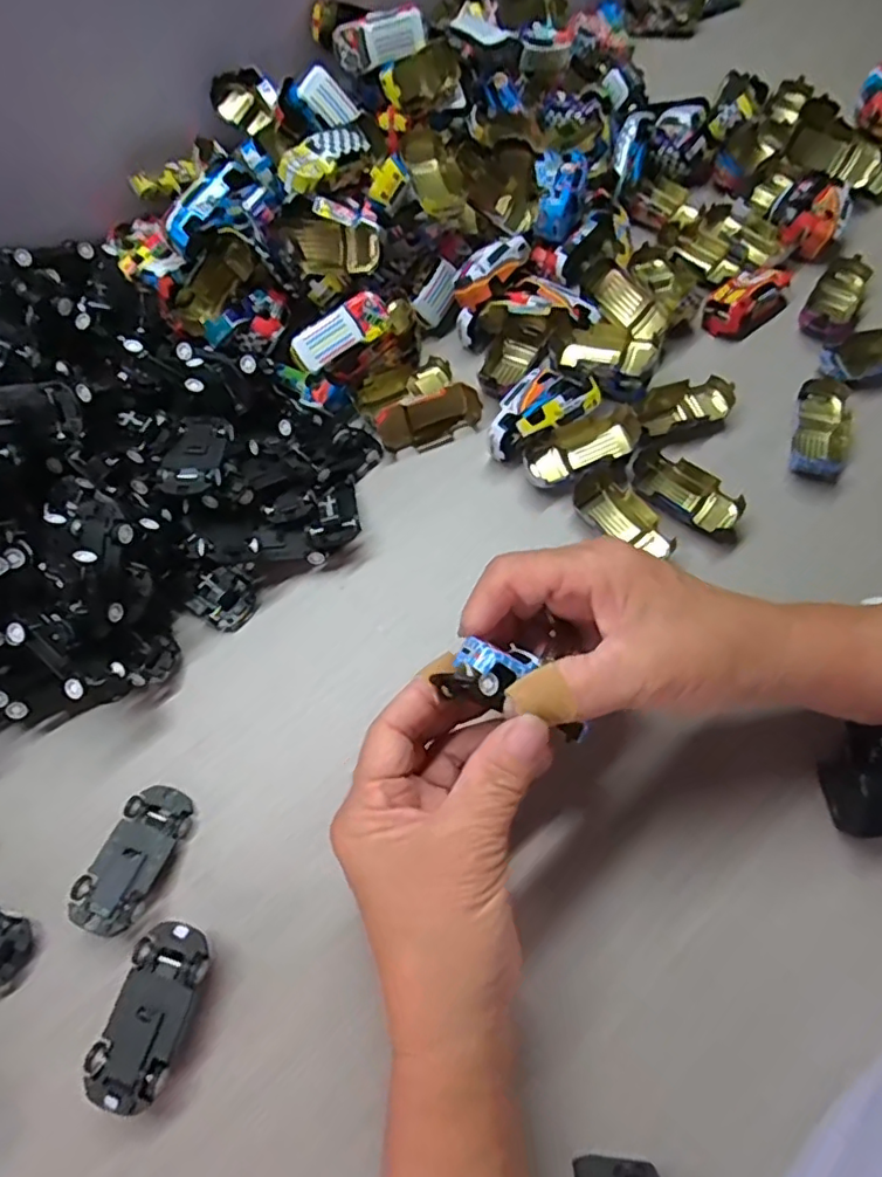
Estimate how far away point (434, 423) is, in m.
0.393
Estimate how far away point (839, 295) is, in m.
0.429
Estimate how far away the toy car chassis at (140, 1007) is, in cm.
27.6
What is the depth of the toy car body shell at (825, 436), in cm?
39.4
